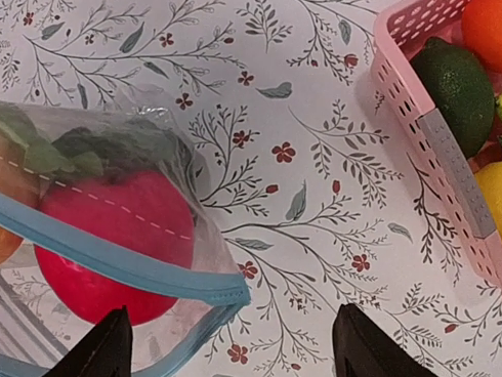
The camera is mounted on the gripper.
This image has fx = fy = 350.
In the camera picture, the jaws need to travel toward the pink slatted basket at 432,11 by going up.
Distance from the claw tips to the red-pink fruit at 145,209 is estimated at 2.3 inches.
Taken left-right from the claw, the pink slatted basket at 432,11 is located 5.6 inches right.
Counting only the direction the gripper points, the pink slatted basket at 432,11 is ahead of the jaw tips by 6.3 inches.
